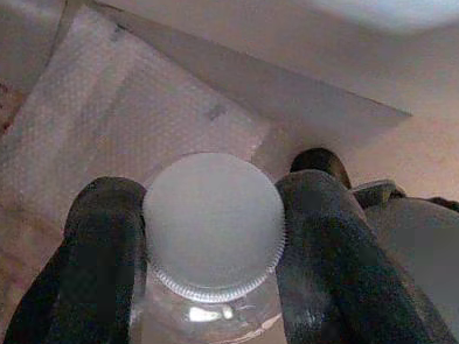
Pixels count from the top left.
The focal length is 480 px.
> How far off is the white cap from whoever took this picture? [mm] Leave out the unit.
88
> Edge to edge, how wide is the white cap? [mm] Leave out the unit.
25
